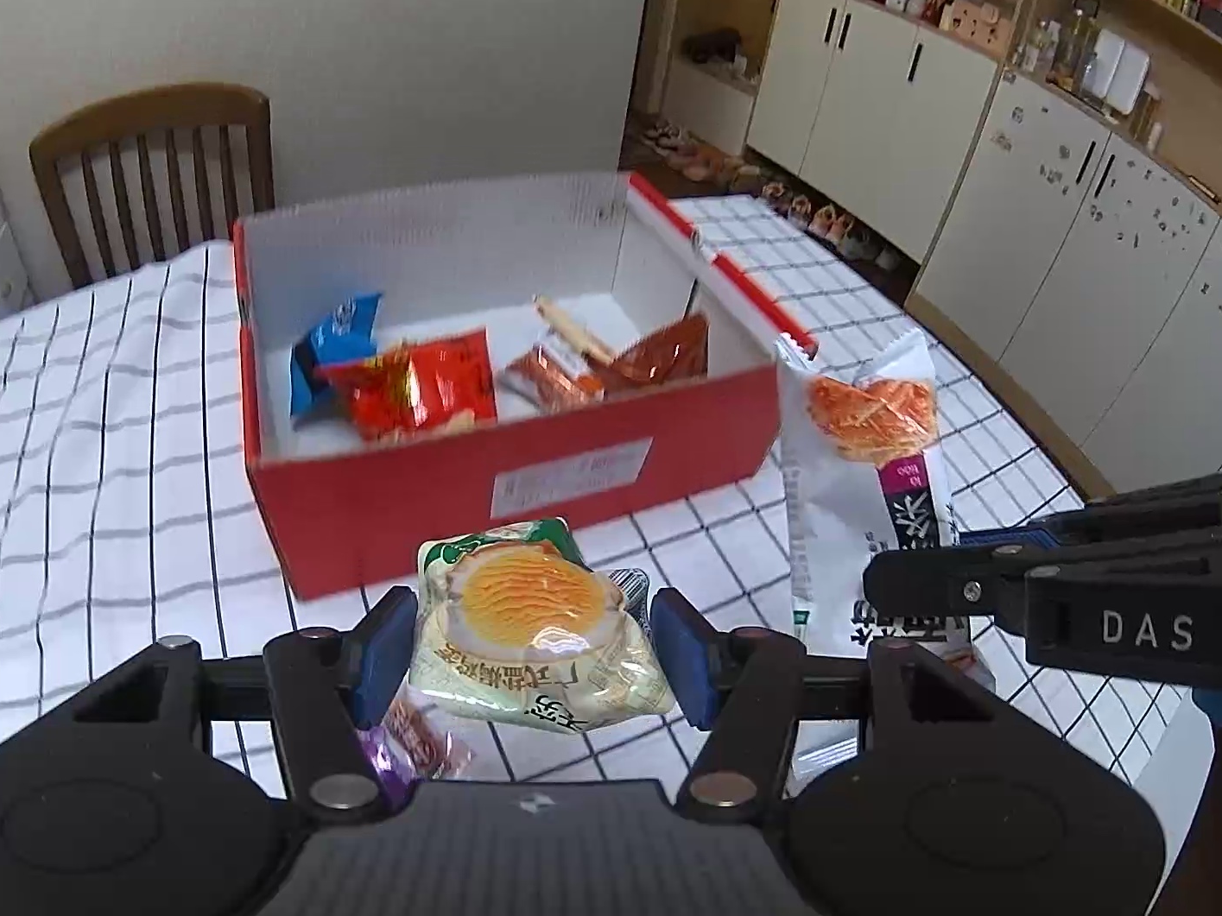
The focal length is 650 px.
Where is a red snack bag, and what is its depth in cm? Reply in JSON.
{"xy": [409, 390], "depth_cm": 32.1}
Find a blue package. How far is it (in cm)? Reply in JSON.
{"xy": [342, 336], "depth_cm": 35.9}
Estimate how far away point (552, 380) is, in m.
0.387
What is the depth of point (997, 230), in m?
1.540
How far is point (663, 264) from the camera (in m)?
0.418
